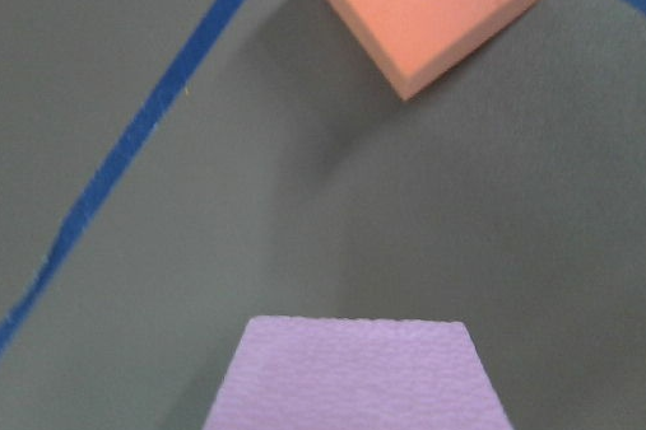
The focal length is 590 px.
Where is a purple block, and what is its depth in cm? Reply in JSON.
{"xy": [409, 424], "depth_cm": 10.2}
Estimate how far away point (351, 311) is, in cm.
22.9
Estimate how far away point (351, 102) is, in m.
0.227
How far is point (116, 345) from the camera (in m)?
0.246
